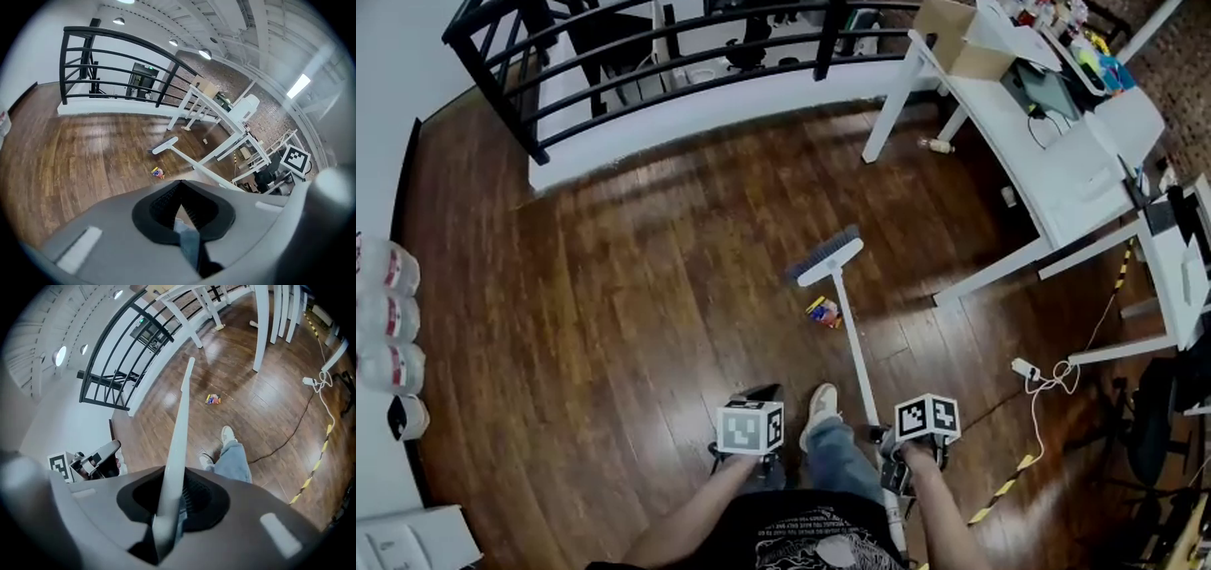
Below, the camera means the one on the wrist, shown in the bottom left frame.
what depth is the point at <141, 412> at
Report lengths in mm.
Around 1401 mm.

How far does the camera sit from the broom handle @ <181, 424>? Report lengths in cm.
About 13.1 cm from the camera.

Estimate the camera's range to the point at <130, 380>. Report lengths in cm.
Estimated at 303.5 cm.

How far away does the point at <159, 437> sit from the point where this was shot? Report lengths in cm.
It's roughly 109.3 cm from the lens.

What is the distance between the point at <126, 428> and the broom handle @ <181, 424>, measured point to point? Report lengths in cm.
Approximately 194.8 cm.

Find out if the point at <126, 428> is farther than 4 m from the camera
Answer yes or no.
No

